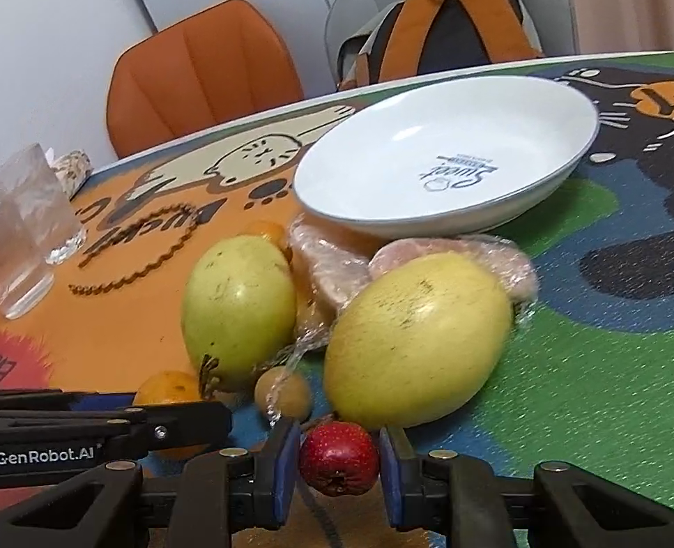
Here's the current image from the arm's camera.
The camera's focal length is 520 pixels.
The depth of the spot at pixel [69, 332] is 391 millimeters.
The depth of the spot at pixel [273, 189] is 453 millimeters.
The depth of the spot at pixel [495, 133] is 367 millimeters.
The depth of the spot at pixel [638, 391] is 179 millimeters.
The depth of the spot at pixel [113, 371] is 321 millimeters.
